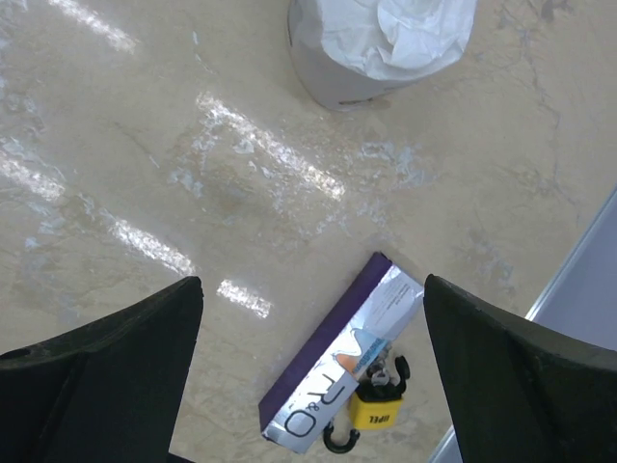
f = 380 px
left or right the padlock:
right
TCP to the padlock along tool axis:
2.5 cm
